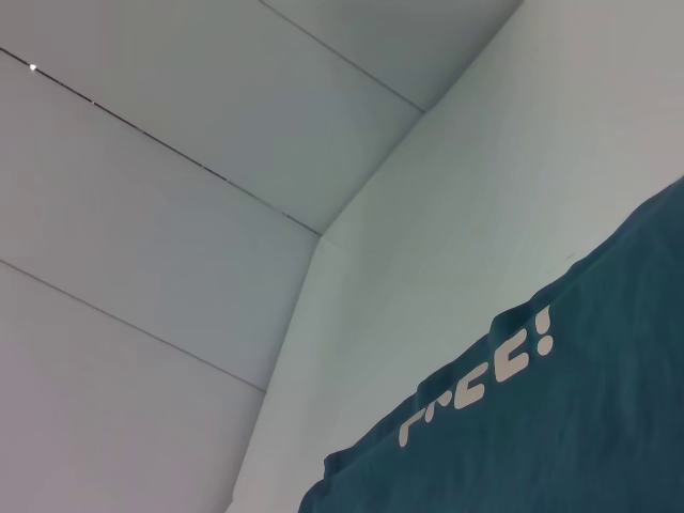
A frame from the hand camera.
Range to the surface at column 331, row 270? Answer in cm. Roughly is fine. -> That's 114 cm.
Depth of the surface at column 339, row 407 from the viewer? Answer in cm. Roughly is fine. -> Depth: 76 cm.
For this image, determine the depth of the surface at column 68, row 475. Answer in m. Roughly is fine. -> 0.90 m, roughly.
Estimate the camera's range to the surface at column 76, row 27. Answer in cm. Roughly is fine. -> Around 107 cm.
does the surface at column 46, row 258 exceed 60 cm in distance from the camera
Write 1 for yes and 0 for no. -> 1
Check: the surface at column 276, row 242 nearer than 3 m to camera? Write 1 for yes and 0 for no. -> 1
